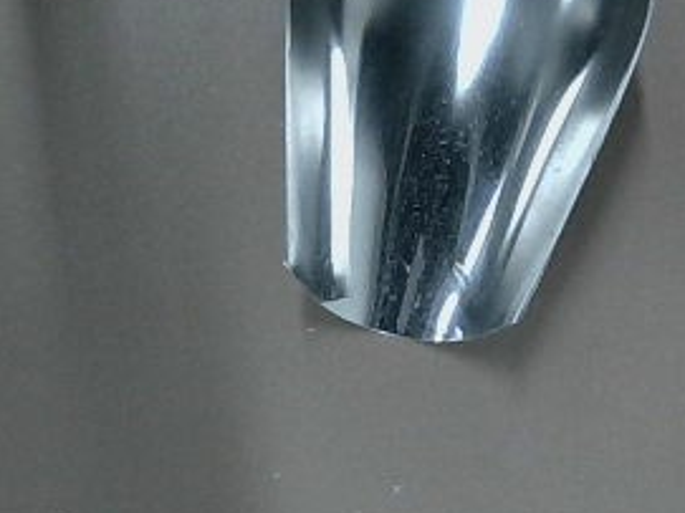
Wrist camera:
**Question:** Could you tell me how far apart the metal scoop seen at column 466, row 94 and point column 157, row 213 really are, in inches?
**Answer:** Roughly 3.9in

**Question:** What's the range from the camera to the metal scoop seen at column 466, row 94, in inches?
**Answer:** Roughly 13.1in

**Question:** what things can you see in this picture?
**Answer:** a shiny curved metal scoop-like piece, a plain grey-brown surface

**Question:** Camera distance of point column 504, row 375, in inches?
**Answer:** Roughly 13.7in

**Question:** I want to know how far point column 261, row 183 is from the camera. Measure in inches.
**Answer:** Roughly 14.0in

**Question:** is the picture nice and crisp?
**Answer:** not really, it looks a bit soft and low-res.

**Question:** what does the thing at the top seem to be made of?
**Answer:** it looks like polished metal, maybe stainless steel.

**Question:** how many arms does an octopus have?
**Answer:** eight

